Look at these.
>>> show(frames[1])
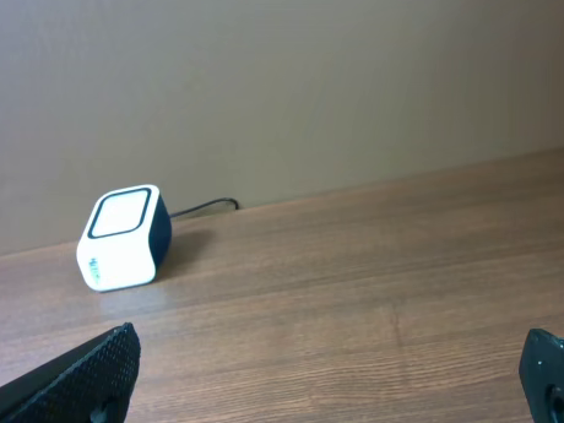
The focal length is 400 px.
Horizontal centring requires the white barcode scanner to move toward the right.
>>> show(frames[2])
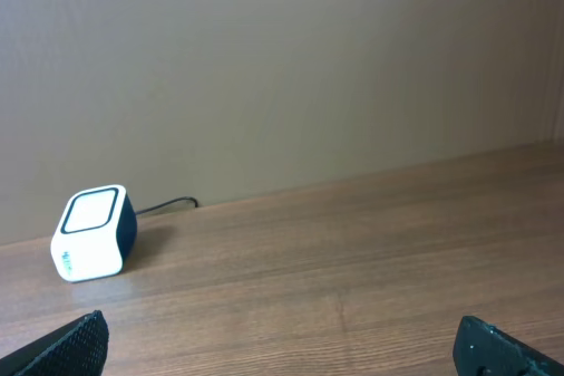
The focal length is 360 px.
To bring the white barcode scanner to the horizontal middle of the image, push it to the right.
